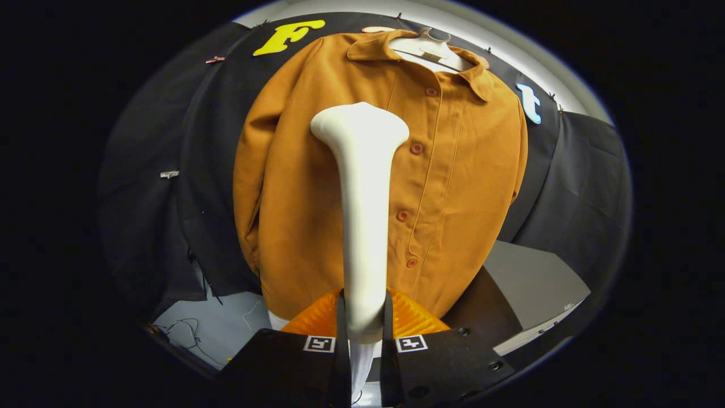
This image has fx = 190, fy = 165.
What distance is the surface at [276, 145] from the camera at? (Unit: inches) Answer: roughly 7.9 in
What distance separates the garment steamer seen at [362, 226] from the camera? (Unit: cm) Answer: roughly 12.2 cm
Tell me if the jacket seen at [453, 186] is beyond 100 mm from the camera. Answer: yes
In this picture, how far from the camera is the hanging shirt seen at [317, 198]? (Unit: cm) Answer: roughly 22.8 cm
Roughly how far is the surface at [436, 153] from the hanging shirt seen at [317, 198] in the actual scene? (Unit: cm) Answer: roughly 16.7 cm
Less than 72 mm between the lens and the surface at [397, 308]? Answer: no
